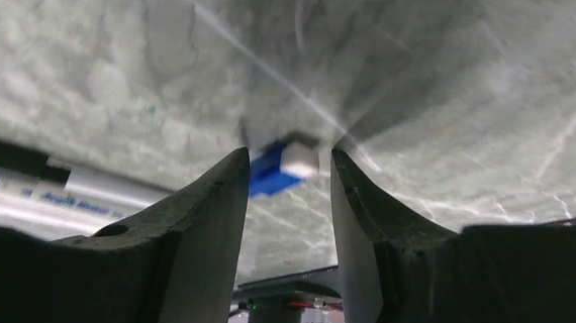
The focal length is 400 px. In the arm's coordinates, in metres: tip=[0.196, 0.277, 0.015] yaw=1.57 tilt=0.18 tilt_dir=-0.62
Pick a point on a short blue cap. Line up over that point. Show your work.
Short blue cap: at (267, 171)
Going straight down, the gripper lands at: (288, 159)
Offset right in the picture ~ -0.007 m
Offset up in the picture ~ 0.001 m
Picture right, in the arm's axes = (cos(yaw), sin(yaw)) = (cos(1.57), sin(1.57)) = (0.001, 1.000)
Picture up, in the arm's axes = (-sin(yaw), cos(yaw)) = (-1.000, 0.001)
Move = offset right * picture right + offset up * picture up = -0.007 * (0.001, 1.000) + 0.001 * (-1.000, 0.001) = (-0.001, -0.007) m
Target = tip + move = (0.196, 0.277) + (-0.001, -0.007) = (0.195, 0.270) m
Distance to move = sqrt((-0.001)**2 + (-0.007)**2) = 0.007 m
Lined up already (within 0.02 m)? 0.007 < 0.02, so yes
